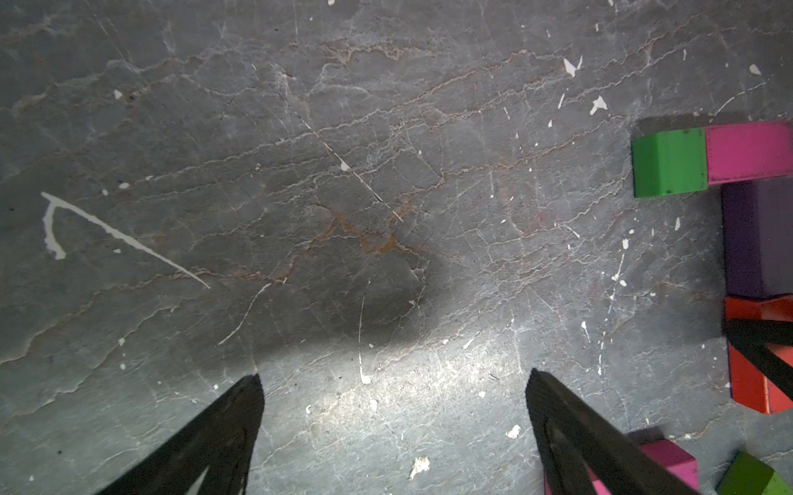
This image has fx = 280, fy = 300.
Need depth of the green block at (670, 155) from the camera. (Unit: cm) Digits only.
14.0

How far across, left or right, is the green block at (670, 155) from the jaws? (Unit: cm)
13.9 to the right

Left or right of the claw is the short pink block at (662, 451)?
right

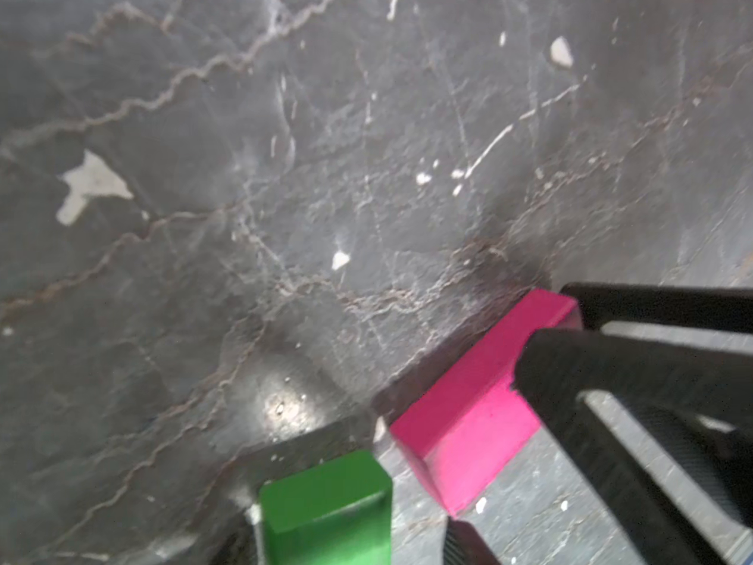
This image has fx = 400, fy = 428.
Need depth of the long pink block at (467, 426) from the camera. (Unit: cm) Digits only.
9.9

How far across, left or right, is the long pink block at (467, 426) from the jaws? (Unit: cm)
2.9 to the right

